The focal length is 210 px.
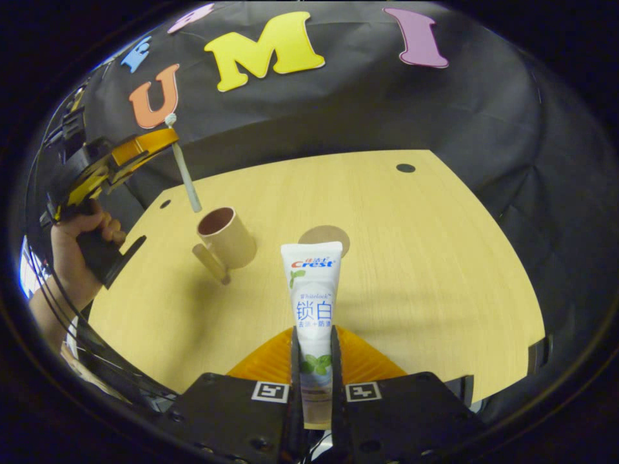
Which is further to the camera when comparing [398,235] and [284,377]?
[398,235]

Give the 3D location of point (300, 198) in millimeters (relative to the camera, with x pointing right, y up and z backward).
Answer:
(-22, 88, -478)

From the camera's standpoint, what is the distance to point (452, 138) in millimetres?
480

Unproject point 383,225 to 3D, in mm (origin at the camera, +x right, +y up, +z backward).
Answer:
(138, 14, -367)

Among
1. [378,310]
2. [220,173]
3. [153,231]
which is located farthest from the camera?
[220,173]

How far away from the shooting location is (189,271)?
0.37 metres

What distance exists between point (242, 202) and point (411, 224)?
0.41m

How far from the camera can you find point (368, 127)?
541 millimetres

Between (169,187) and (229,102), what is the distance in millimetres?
506

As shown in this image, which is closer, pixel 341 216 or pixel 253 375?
pixel 253 375

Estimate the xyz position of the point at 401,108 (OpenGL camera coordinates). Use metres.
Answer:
(0.263, 0.416, -0.461)

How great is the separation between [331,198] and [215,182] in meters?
0.45

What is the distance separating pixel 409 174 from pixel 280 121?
16.88 inches

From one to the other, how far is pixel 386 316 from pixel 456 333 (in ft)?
0.36

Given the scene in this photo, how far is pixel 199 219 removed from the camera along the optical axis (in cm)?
50.6

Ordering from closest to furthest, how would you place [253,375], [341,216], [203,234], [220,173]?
[253,375]
[203,234]
[341,216]
[220,173]

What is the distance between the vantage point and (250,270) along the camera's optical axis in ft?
1.14

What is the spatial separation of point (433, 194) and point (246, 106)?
0.61 meters

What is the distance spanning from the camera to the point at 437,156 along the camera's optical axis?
55.4 cm

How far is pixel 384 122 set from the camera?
0.51 meters

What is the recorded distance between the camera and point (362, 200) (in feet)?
1.42

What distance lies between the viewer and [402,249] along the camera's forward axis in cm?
32.0
